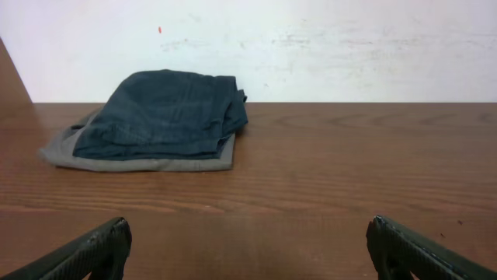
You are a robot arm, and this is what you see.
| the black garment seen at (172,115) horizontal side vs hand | left |
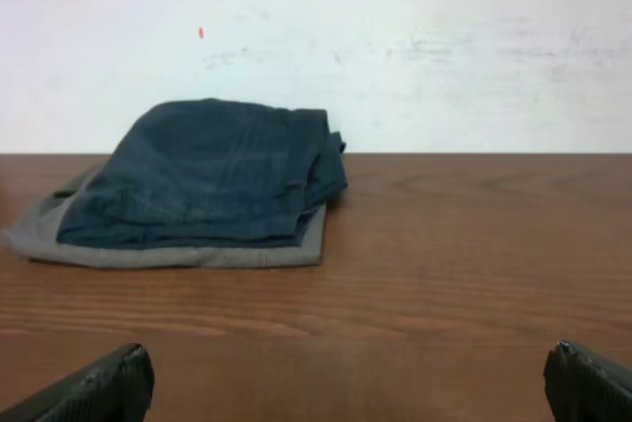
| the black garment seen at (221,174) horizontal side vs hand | left |
